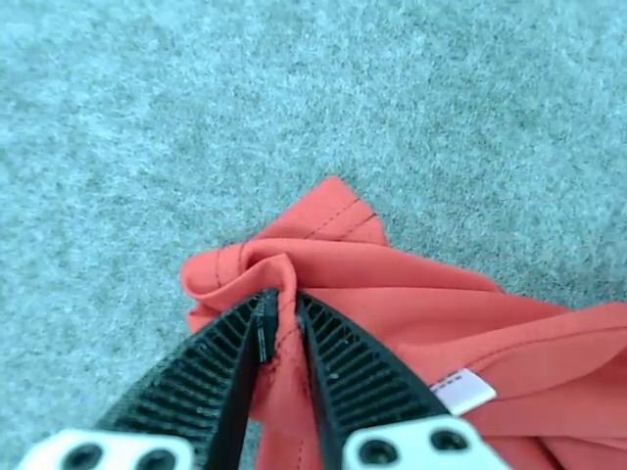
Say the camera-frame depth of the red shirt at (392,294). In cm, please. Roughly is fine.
around 13 cm

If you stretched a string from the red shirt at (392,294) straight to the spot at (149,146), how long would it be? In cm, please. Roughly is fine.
around 9 cm

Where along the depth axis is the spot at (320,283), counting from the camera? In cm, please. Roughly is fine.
around 14 cm

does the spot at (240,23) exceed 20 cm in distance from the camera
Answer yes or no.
no

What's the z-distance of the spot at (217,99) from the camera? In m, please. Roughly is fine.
around 0.14 m

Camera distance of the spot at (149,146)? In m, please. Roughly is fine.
around 0.13 m

